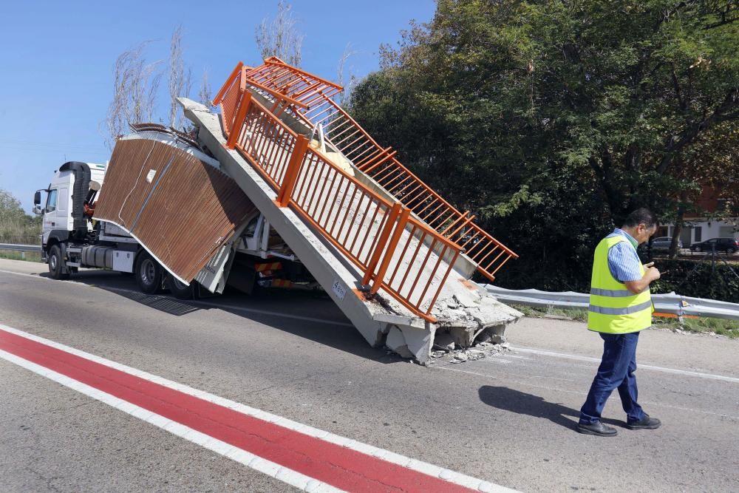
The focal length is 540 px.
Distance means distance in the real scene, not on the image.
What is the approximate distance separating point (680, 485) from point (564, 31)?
1036cm

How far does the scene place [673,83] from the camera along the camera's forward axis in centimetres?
1152

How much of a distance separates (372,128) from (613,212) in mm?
7547

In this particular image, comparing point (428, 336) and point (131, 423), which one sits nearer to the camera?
point (131, 423)

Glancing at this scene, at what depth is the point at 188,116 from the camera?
10.8m

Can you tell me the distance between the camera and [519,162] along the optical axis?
1209 cm

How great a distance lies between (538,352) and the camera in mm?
7051

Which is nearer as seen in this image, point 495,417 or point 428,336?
point 495,417

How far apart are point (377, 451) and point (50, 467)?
228 cm

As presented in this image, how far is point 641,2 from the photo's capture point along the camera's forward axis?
35.3 feet

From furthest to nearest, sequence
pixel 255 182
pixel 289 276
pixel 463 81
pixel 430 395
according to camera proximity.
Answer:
pixel 463 81 > pixel 289 276 > pixel 255 182 > pixel 430 395

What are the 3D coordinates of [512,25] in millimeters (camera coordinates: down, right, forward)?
(-5324, 3446, 13055)

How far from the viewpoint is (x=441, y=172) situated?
1579cm

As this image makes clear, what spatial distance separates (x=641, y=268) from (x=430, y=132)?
12.0m

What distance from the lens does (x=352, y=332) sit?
26.8 ft

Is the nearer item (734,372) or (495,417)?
(495,417)

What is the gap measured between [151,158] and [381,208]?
6105 millimetres

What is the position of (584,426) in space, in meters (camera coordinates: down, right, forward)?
(1.43, 1.71, 4.29)

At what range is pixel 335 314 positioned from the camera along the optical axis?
963 centimetres

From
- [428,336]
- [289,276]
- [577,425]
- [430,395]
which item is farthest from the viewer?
[289,276]

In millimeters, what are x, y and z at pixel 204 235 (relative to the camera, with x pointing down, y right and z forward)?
(-193, -2882, 9453)

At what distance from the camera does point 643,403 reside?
5090 millimetres

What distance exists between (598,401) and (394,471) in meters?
1.71
